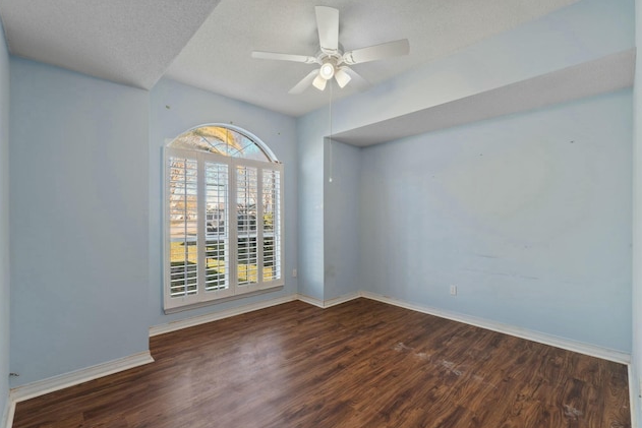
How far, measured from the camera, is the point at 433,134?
3621 millimetres

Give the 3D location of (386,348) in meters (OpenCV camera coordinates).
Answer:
(0.61, 1.25, 2.69)

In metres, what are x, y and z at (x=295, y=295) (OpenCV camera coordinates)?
(-0.37, 1.19, 4.24)

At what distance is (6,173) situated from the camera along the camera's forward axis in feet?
5.96

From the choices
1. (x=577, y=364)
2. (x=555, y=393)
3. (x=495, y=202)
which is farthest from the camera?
(x=495, y=202)

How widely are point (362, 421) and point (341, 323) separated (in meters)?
1.55

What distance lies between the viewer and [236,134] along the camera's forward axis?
383cm

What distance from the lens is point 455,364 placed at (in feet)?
7.85

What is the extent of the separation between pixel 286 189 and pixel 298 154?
575 millimetres

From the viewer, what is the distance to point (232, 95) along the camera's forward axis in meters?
3.48

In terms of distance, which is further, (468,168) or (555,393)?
(468,168)

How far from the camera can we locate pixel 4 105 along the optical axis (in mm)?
1727

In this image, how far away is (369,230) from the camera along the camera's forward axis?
4363mm

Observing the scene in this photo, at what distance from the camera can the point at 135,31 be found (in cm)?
167

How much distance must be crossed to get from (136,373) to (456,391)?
239cm

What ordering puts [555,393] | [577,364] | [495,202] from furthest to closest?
[495,202]
[577,364]
[555,393]

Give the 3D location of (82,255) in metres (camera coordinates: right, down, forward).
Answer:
(-1.78, 0.31, 2.16)

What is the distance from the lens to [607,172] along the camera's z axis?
249cm

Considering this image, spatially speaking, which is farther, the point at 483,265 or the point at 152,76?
the point at 483,265

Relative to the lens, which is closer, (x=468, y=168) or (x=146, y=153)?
(x=146, y=153)

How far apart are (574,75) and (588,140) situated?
71 cm

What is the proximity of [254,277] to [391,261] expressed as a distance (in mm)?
1877

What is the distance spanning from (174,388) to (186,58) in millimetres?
2753
